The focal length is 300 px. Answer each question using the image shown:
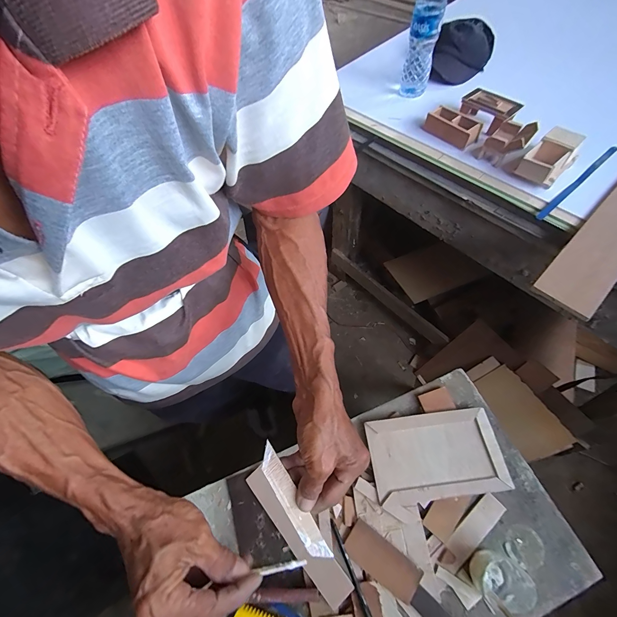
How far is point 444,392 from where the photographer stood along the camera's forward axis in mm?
570

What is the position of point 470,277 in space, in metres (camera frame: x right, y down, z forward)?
(0.593, -0.115, 1.100)

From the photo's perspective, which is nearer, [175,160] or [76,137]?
[76,137]

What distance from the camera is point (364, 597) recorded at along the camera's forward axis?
426mm

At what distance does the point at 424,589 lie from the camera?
436mm

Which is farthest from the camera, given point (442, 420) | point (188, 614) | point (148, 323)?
point (442, 420)

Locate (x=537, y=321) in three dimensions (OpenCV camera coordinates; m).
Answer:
(0.878, 0.048, 1.154)

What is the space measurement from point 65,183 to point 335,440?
0.872 feet

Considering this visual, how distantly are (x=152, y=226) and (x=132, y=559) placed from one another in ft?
0.868

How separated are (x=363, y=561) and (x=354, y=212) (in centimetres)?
90.9

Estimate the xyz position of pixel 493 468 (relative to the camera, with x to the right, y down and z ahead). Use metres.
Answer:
(0.302, 0.261, 0.491)

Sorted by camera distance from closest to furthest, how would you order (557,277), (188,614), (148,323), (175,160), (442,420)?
(175,160), (188,614), (148,323), (557,277), (442,420)

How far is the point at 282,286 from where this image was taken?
33.3 cm

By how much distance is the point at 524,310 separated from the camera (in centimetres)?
117.5

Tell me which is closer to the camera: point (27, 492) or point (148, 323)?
point (148, 323)

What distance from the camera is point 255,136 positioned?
0.226 m

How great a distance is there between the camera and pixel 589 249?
0.508m

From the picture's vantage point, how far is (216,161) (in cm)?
20.2

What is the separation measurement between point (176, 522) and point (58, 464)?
0.114 meters

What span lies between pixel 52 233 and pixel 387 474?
0.532 metres

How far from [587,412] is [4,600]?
1.244 meters

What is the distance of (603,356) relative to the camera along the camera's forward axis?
1.106m

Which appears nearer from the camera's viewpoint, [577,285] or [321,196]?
[321,196]
